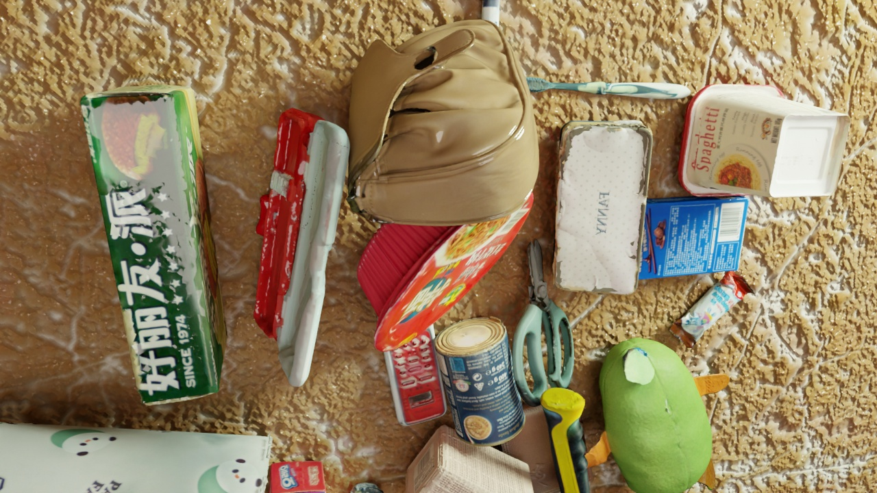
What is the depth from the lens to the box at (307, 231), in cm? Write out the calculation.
Opposite edges: (333, 122), (288, 378)
Actual span across the view ≈ 21.4 cm
Apparent span = √((333 - 288)² + (378 - 122)²) = 260 px
Focal length ≈ 630 px
Distance = focal length × actual span / apparent span = 630 × 21.4 / 260 = 51.9 cm
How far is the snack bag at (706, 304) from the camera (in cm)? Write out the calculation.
Opposite edges: (677, 337), (743, 278)
Actual span across the view ≈ 10.2 cm
Apparent span = √((743 - 677)² + (337 - 278)²) = 89 px
Distance = focal length × actual span / apparent span = 630 × 10.2 / 89 = 72.2 cm
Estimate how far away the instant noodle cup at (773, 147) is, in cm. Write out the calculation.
Opposite edges: (682, 139), (845, 142)
Actual span across the view ≈ 16.1 cm
Apparent span = √((845 - 682)² + (142 - 139)²) = 163 px
Distance = focal length × actual span / apparent span = 630 × 16.1 / 163 = 62.2 cm
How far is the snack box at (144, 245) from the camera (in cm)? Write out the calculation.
Opposite edges: (136, 87), (192, 398)
Actual span across the view ≈ 25.6 cm
Apparent span = √((192 - 136)² + (398 - 87)²) = 316 px
Distance = focal length × actual span / apparent span = 630 × 25.6 / 316 = 51.0 cm
